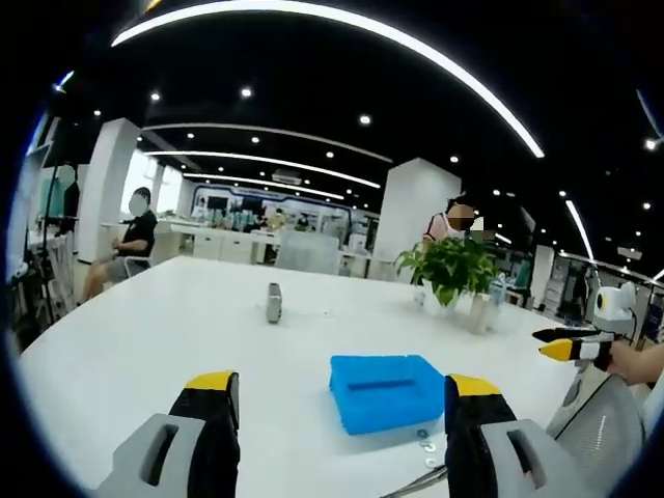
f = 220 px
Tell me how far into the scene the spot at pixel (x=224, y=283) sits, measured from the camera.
2.2 ft

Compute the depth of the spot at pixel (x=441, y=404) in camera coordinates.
0.8 ft

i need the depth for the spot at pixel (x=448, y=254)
2.3 ft

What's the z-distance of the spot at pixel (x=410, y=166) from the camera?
10.4 ft

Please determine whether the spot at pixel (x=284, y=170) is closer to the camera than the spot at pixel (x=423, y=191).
no

